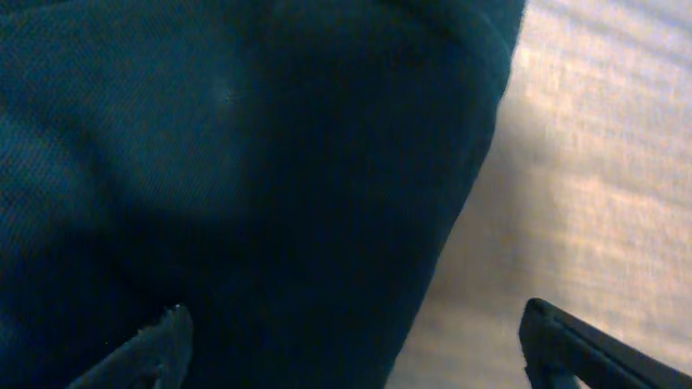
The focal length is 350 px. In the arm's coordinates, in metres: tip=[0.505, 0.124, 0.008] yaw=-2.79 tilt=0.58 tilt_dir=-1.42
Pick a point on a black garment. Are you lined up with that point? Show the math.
Black garment: pixel (245, 138)
Going straight down, the gripper lands at: (339, 307)
Offset right in the picture ≈ -0.030 m
Offset up in the picture ≈ 0.052 m
Picture right, in the arm's axes = (cos(yaw), sin(yaw)) = (cos(-2.79), sin(-2.79)) = (-0.939, -0.344)
Picture up, in the arm's axes = (-sin(yaw), cos(yaw)) = (0.344, -0.939)
Move = offset right × picture right + offset up × picture up = -0.030 × (-0.939, -0.344) + 0.052 × (0.344, -0.939) = (0.046, -0.039) m
New position = tip + move = (0.505, 0.124) + (0.046, -0.039) = (0.551, 0.085) m
Distance to move = √(0.046² + (-0.039)²) = 0.060 m
Lined up (within 0.02 m)? 0.060 ≥ 0.02, so no
